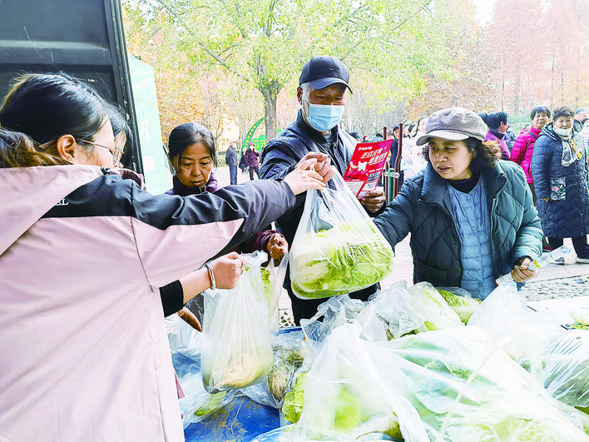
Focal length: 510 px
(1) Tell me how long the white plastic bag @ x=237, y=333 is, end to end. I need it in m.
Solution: 0.41 m
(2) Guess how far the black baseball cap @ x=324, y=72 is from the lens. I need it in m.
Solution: 2.10 m
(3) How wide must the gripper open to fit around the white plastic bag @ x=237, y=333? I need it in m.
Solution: 0.20 m
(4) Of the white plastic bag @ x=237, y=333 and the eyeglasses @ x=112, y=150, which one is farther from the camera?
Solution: the white plastic bag
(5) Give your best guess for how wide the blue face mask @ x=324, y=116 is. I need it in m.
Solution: 0.15 m
